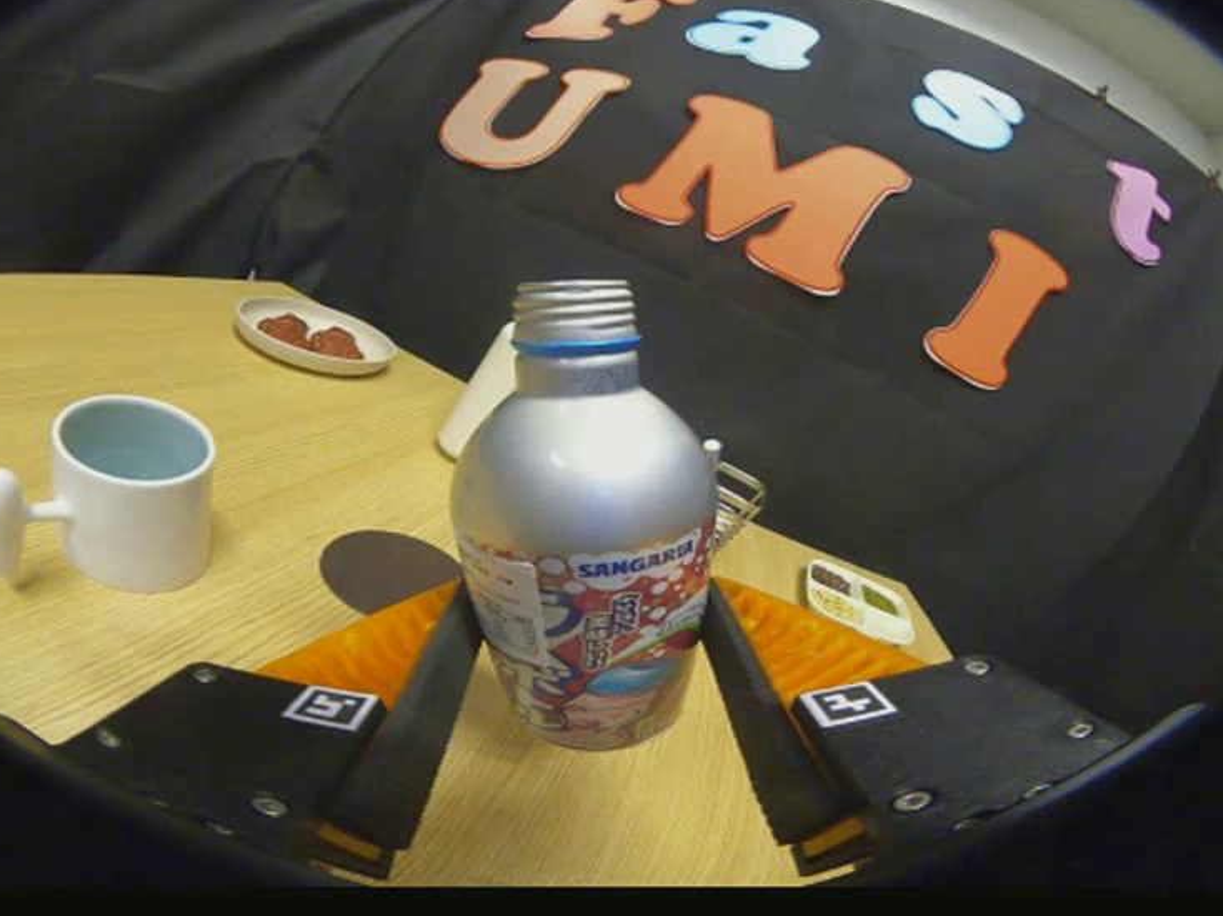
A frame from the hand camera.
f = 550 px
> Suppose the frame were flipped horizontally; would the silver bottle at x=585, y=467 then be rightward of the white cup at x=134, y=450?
No
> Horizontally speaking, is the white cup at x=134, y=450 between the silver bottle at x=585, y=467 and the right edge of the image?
No
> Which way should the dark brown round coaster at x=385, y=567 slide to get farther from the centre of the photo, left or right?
Left
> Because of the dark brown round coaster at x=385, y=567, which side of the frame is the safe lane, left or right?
Right
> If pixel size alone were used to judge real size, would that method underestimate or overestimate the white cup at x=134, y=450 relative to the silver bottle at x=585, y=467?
Underestimate
